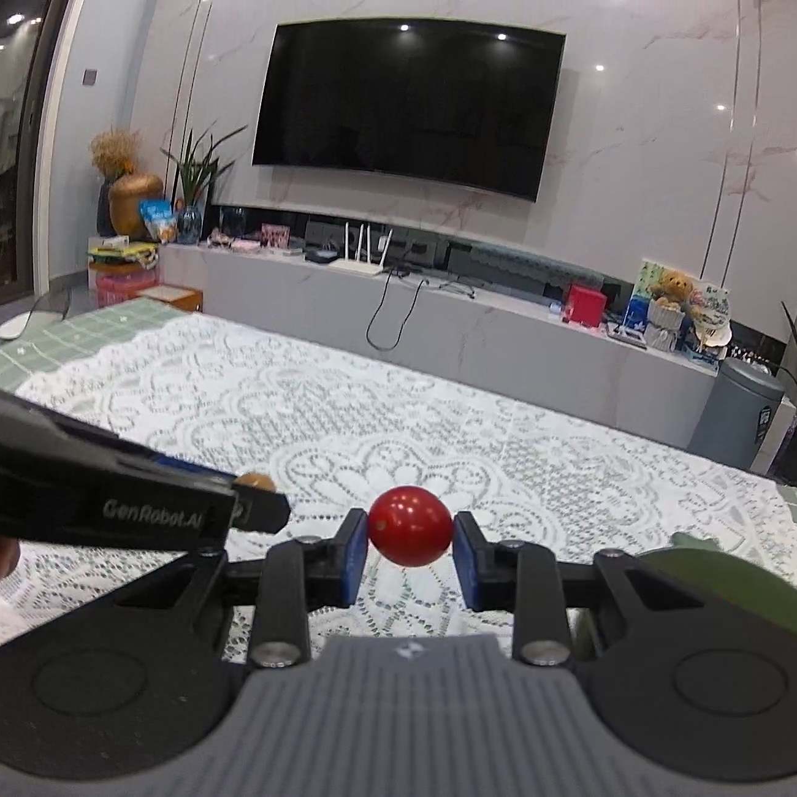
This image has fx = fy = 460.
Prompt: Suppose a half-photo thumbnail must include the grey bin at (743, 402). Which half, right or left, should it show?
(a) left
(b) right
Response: (b) right

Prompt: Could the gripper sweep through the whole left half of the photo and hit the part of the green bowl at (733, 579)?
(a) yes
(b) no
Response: (b) no

